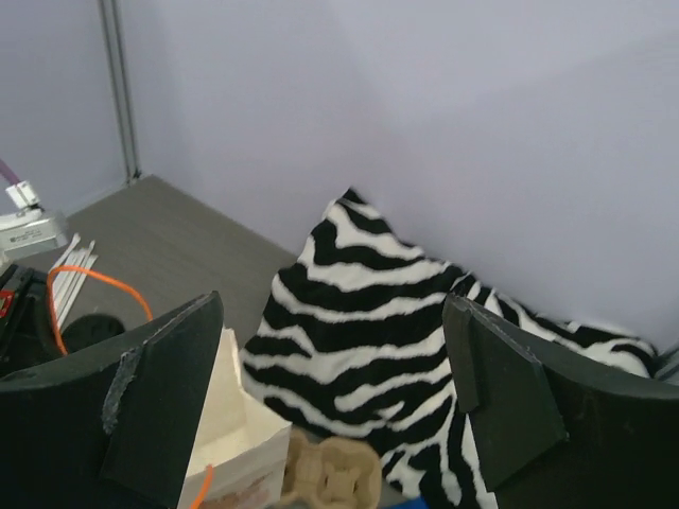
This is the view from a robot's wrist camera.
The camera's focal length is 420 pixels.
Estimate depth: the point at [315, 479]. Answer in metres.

That's 0.582 metres.

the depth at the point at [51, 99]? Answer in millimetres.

818 millimetres from the camera.

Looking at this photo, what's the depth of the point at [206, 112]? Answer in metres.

Looks like 0.873 metres.

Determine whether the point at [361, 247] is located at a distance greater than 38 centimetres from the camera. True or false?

true

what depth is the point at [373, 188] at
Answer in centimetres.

Its depth is about 77.6 centimetres.

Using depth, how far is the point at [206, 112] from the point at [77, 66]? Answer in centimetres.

I'd say 26.4 centimetres.

